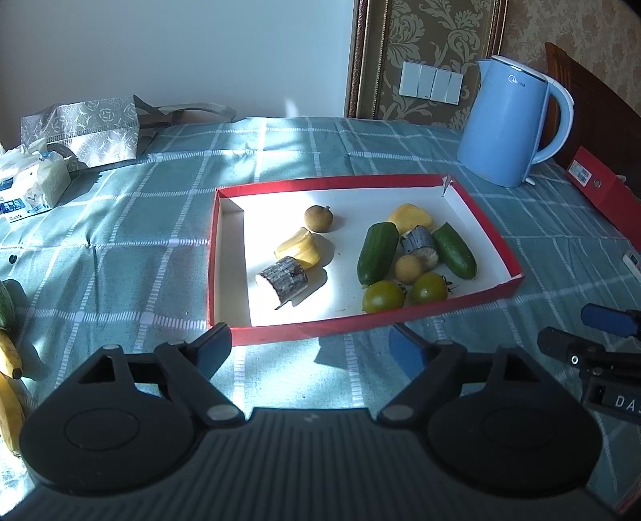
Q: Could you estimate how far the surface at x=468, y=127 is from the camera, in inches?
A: roughly 18.6 inches
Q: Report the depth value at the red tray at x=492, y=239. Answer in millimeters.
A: roughly 308 millimeters
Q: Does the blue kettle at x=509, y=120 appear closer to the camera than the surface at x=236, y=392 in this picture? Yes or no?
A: no
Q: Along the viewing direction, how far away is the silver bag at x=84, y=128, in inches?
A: roughly 15.2 inches
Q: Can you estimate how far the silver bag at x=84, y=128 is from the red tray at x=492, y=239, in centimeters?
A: roughly 66.0 centimeters
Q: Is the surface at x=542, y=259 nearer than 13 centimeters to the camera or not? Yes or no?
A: no
